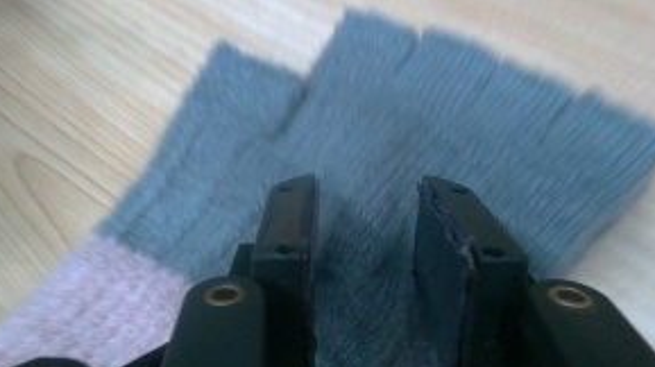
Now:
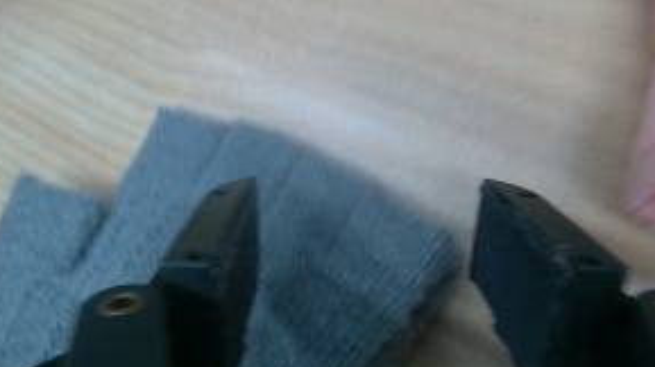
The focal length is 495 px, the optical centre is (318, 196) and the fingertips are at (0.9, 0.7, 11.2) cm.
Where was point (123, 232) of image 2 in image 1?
[328, 110]
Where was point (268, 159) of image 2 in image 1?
[467, 65]
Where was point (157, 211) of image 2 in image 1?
[361, 94]
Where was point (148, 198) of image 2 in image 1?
[348, 84]
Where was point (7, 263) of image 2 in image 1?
[209, 121]
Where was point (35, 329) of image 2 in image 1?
[245, 184]
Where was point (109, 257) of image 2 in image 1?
[319, 129]
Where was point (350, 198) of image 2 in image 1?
[561, 99]
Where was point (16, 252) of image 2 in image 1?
[219, 112]
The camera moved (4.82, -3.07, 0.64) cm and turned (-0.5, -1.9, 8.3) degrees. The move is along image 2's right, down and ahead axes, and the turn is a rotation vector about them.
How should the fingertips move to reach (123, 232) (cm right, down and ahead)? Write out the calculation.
Same point in image 1: (328, 110)
Lens distortion: small
With the camera's turn undone = (328, 110) rotated by (0.5, 1.9, -8.3) degrees = (332, 104)
Parallax in x = 332 − 123 = 209 px
Pixels from centre = 332 − 318 = 14 px
Depth = (focal length × move right − pixels from centre × move ahead) ÷ parallax = (495 × 4.82 − 14 × 0.64) ÷ 209 = (2385.9 − 8.96) ÷ 209 = 2376.94 ÷ 209 = 11.4 cm
Right of the camera = (x − centre x) × depth ÷ focal length = (123 − 318) × 11.4 ÷ 495 = -4.5 cm
Down from the camera = (y − centre y) × depth ÷ focal length = (232 − 196) × 11.4 ÷ 495 = 0.8 cm
Offset = (right, down, depth) − fingertips = (-4.5, 0.8, 11.4) − (0.9, 0.7, 11.2) = (-5.4, 0.1, 0.2) cm
Between the fingers? no
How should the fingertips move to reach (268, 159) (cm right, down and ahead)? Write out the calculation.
Same point in image 1: (467, 65)
Lens distortion: small
With the camera's turn undone = (467, 65) rotated by (0.5, 1.9, -8.3) degrees = (464, 37)
Parallax in x = 464 − 268 = 196 px
Pixels from centre = 464 − 318 = 146 px
Depth = (focal length × move right − pixels from centre × move ahead) ÷ parallax = (495 × 4.82 − 146 × 0.64) ÷ 196 = (2385.9 − 93.44) ÷ 196 = 2292.46 ÷ 196 = 11.7 cm
Right of the camera = (x − centre x) × depth ÷ focal length = (268 − 318) × 11.7 ÷ 495 = -1.2 cm
Down from the camera = (y − centre y) × depth ÷ focal length = (159 − 196) × 11.7 ÷ 495 = -0.9 cm
Offset = (right, down, depth) − fingertips = (-1.2, -0.9, 11.7) − (0.9, 0.7, 11.2) = (-2.1, -1.6, 0.5) cm
Between the fingers? maybe
